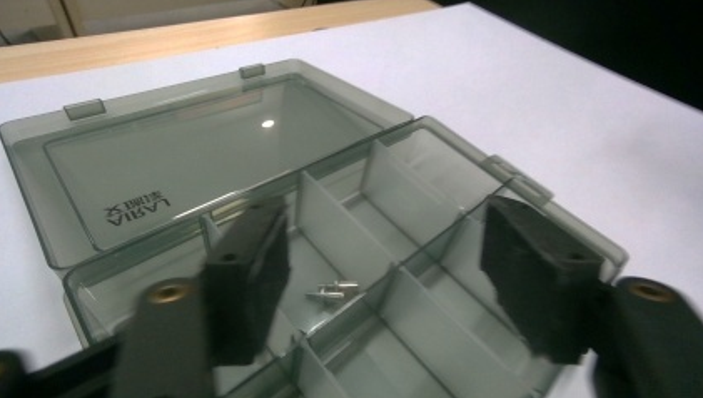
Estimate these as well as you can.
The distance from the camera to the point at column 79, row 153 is 199 mm.
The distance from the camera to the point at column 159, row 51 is 335 mm.
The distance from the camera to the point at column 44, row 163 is 190 mm.
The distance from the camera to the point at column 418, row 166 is 247 mm.
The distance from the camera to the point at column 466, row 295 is 187 mm.
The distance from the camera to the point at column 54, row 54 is 305 mm.
